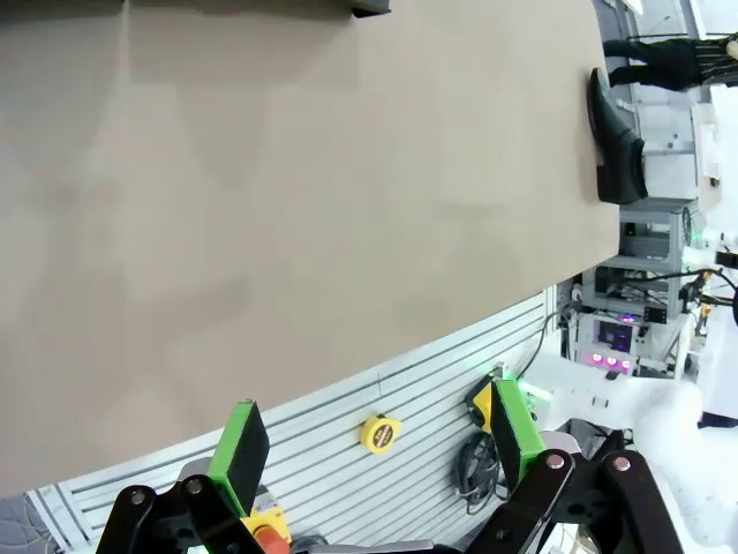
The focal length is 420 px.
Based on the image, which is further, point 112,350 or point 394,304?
point 394,304

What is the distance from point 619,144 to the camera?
0.66 m

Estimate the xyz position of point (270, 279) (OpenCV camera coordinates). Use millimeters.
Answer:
(-88, -4, 360)

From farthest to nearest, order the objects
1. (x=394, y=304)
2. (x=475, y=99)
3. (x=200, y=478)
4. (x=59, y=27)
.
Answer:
(x=475, y=99) → (x=394, y=304) → (x=59, y=27) → (x=200, y=478)

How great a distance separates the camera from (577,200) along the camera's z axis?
68.1cm

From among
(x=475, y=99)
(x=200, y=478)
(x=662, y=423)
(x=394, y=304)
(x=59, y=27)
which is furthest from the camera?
(x=662, y=423)

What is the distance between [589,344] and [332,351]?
115.61 inches

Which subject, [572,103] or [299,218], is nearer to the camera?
[299,218]

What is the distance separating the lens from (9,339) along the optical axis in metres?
0.23

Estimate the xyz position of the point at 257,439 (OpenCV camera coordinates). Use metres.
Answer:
(-0.038, 0.052, 0.131)

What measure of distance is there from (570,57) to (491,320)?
1.733 ft

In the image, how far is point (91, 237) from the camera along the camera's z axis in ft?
0.86

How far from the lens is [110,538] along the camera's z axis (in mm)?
76

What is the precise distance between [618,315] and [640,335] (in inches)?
8.76

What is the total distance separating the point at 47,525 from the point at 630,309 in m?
3.02

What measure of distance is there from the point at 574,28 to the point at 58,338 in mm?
916

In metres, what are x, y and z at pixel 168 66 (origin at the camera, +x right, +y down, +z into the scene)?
(-0.161, -0.173, 0.275)

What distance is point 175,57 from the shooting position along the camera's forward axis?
0.28m

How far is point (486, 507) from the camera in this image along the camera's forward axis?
88.3 cm

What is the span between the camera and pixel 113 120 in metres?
0.26

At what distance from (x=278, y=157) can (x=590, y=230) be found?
0.63 meters

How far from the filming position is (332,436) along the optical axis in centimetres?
60.0

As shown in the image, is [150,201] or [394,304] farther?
[394,304]
